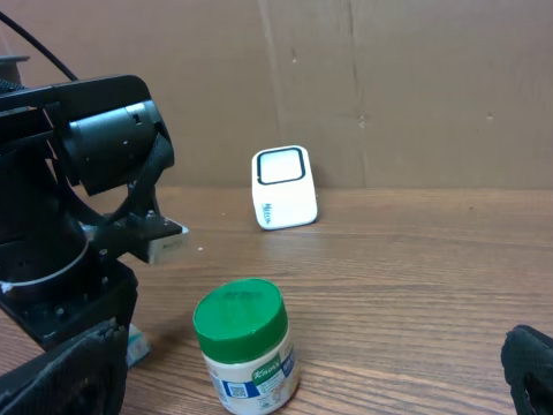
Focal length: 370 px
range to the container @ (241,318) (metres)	0.26
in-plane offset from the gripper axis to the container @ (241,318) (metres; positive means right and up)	[-0.06, -0.11]
